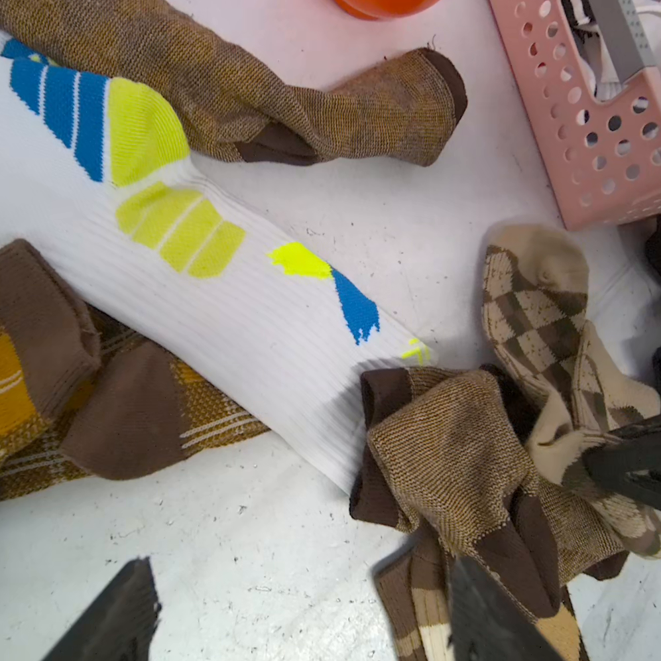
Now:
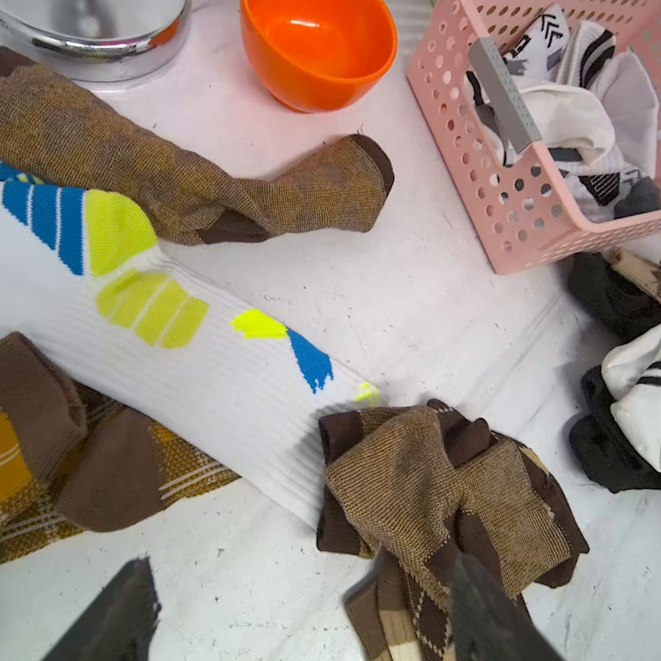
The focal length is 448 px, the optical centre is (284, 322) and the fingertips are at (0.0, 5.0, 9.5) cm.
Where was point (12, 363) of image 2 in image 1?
[16, 276]
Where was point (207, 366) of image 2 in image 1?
[240, 301]
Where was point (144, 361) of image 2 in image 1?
[169, 289]
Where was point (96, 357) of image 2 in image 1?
[114, 278]
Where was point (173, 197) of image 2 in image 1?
[211, 99]
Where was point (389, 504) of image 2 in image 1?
[440, 475]
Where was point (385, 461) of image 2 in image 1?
[438, 428]
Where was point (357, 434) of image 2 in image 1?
[404, 394]
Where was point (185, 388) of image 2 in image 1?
[214, 324]
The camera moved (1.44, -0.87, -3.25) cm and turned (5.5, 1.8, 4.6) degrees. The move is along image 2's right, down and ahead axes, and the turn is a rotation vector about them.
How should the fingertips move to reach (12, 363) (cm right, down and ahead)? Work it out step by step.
Match in image 1: (16, 276)
Lens distortion: small, but non-square pixels can throw off triangulation
Depth by eye ≈ 19.8 cm
Right of the camera = (x − centre x) × depth / focal length = (12 − 284) × 19.8 / 448 = -12.0 cm
Down from the camera = (y − centre y) × depth / focal length = (363 − 322) × 19.8 / 448 = 1.8 cm
From the fingertips = (right, down, depth) − fingertips = (-12.0, 1.8, 19.8) − (0.0, 5.0, 9.5) = (-12.0, -3.2, 10.3) cm
Between the fingers? no
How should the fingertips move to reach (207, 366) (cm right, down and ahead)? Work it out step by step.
Match in image 1: (240, 301)
Lens distortion: small
Corrected for the turn = (240, 301) rotated by (-5.5, -1.8, -4.6) degrees = (226, 348)
Disparity in x = 226 − 207 = 19 px
Pixels from centre = 226 − 284 = -58 px
Depth = (focal length × move right − pixels from centre × move ahead) / disparity = (448 × 1.44 − (-58) × (-3.25)) / 19 = (645.12 − 188.5) / 19 = 456.62 / 19 = 24.0 cm
Right of the camera ≈ -4.2 cm
Down from the camera ≈ 2.2 cm
From the fingertips = (right, down, depth) − fingertips = (-4.2, 2.2, 24.0) − (0.0, 5.0, 9.5) = (-4.2, -2.8, 14.5) cm
Between the fingers? no
